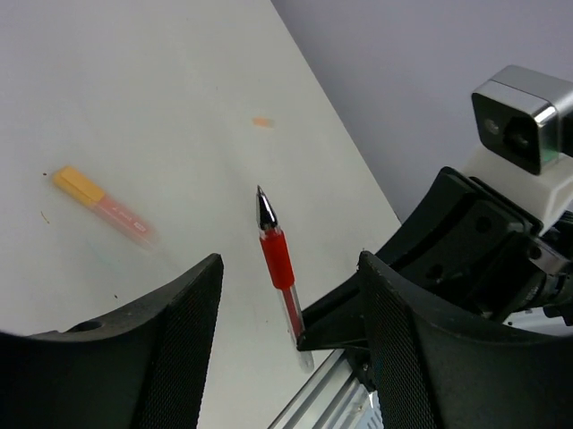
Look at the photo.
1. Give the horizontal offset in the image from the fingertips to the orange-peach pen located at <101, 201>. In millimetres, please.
188 left
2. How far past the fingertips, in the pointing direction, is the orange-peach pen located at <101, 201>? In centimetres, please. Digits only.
15.3
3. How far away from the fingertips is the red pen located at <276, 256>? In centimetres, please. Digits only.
0.7
